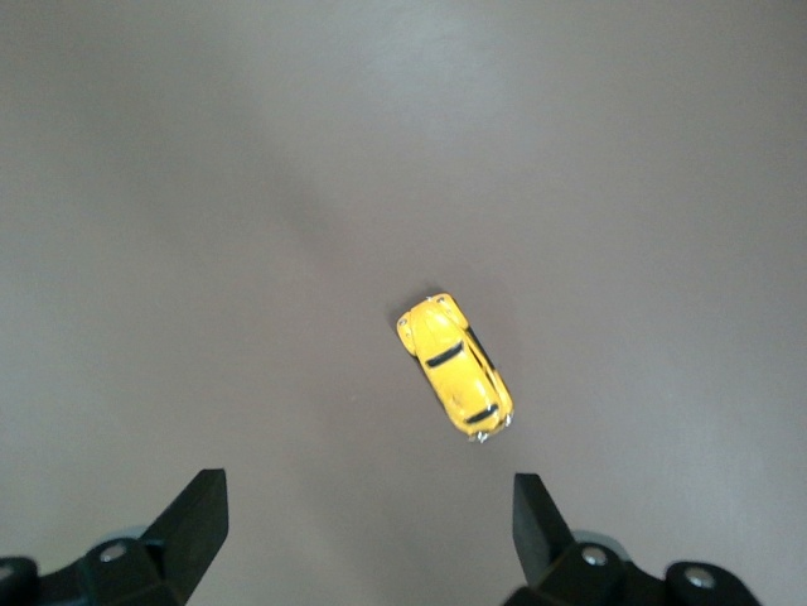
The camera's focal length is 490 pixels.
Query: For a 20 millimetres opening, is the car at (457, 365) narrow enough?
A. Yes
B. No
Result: B.
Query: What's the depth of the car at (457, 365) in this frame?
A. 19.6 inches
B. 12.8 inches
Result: B.
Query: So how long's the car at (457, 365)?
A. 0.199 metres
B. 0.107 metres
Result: B.
